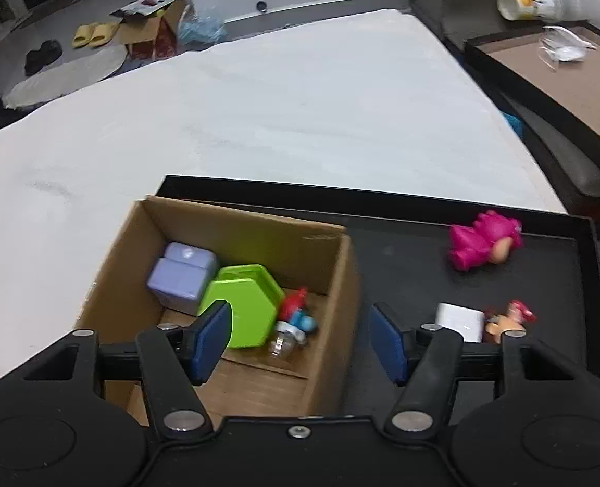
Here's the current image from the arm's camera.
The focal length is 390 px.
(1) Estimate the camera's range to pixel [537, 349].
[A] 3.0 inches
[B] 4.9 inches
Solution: A
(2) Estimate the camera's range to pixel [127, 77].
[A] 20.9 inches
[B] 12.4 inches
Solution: A
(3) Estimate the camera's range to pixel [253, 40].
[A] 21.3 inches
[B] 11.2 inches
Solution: A
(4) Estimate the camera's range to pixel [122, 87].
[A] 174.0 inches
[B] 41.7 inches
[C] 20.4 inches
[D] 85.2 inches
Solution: C
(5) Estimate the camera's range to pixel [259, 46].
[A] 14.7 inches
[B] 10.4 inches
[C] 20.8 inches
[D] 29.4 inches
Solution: C
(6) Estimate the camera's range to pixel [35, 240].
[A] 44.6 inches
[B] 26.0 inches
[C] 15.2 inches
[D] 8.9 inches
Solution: C
